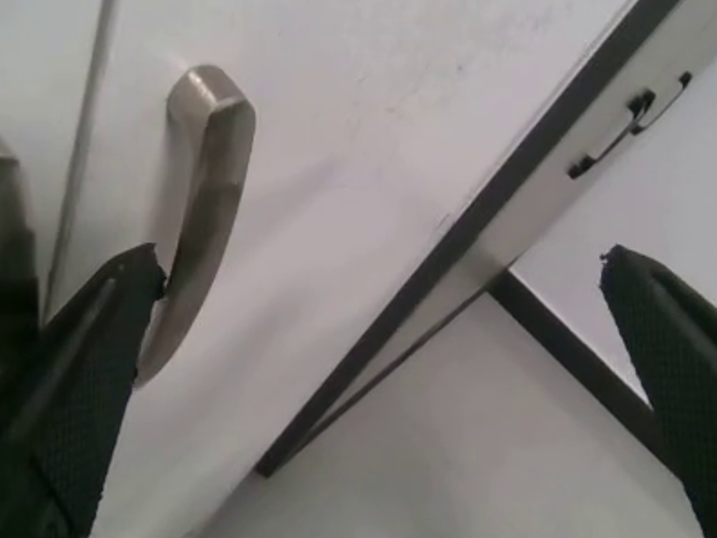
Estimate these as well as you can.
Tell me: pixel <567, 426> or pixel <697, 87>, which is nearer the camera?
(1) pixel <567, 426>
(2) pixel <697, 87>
2
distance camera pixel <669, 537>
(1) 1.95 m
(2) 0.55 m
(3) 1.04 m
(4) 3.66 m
3
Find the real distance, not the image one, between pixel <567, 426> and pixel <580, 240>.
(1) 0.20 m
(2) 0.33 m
2
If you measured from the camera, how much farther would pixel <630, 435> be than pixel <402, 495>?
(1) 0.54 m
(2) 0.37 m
2
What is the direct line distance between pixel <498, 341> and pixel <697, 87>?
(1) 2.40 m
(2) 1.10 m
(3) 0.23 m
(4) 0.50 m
4
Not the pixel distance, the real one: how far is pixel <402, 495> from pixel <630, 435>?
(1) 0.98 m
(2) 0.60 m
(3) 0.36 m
2
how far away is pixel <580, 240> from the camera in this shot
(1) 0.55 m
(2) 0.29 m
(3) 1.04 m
3
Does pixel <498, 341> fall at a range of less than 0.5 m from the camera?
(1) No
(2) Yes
1
